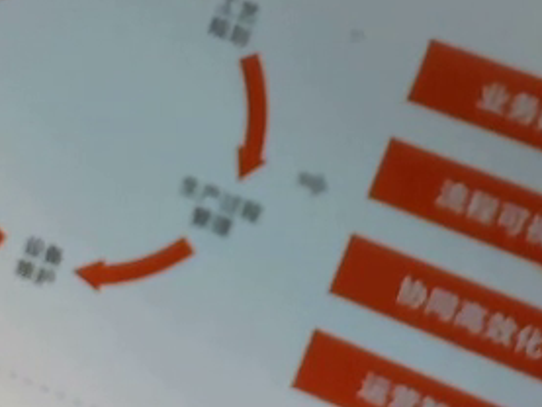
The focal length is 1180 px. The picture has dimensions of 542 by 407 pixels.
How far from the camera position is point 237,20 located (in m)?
0.141

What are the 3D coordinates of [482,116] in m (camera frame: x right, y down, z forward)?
(0.024, -0.010, 0.135)

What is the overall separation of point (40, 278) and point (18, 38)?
0.030 meters

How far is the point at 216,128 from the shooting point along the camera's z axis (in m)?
0.141

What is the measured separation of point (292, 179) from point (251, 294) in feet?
0.047

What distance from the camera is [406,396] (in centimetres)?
13.6

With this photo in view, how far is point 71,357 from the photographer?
14.3 cm

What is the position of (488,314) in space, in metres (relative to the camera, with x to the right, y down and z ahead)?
(0.024, 0.012, 0.135)

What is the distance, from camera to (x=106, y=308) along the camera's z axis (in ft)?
0.466

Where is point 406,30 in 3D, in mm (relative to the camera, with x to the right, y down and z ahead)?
(15, -20, 137)

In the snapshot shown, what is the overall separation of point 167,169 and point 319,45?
0.076 feet

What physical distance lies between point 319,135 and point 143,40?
0.080 ft

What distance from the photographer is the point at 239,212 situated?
0.140m

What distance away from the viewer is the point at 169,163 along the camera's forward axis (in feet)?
0.464

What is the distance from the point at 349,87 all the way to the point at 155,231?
29 mm

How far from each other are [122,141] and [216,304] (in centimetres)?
2.3

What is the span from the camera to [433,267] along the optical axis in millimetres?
136

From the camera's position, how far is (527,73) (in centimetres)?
13.5
